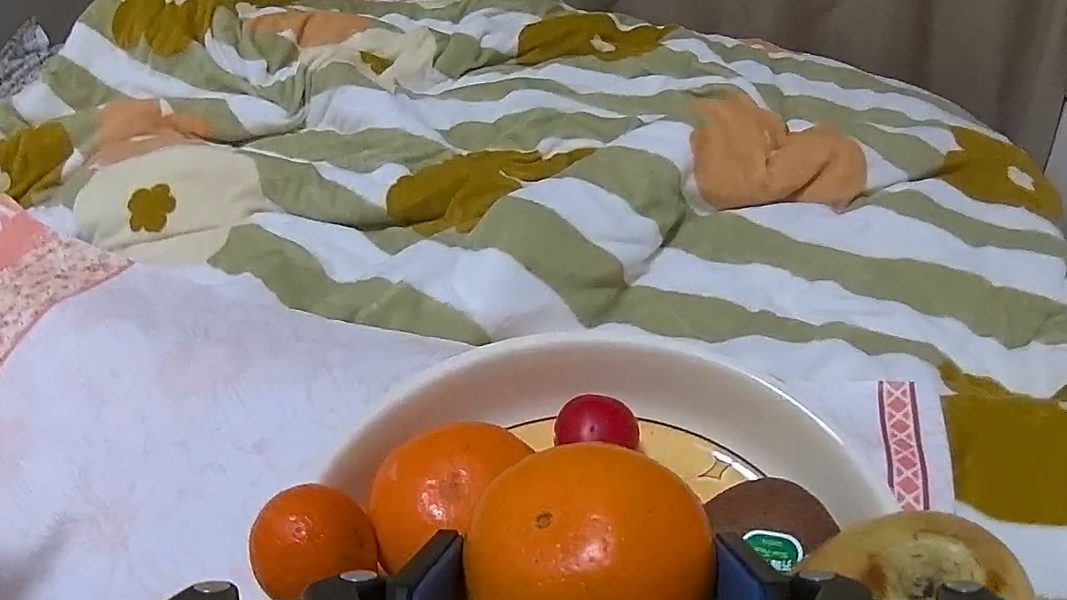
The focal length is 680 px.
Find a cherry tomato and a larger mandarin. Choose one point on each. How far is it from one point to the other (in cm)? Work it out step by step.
Cherry tomato: pixel (597, 421), depth ≈ 22.9 cm
Larger mandarin: pixel (443, 493), depth ≈ 18.7 cm
Gap in the image plane ≈ 4.8 cm
Depth gap = 22.9 - 18.7 = 4.2 cm
Total distance = √(gap in the image plane² + depth gap²) = √(4.8² + 4.2²) = 6.4 cm
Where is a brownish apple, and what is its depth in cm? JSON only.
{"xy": [926, 561], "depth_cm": 12.6}
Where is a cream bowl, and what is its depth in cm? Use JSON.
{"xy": [484, 380], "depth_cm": 24.2}
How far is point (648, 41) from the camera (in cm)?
99.8
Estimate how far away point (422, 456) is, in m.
0.195
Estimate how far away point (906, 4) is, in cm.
100.0
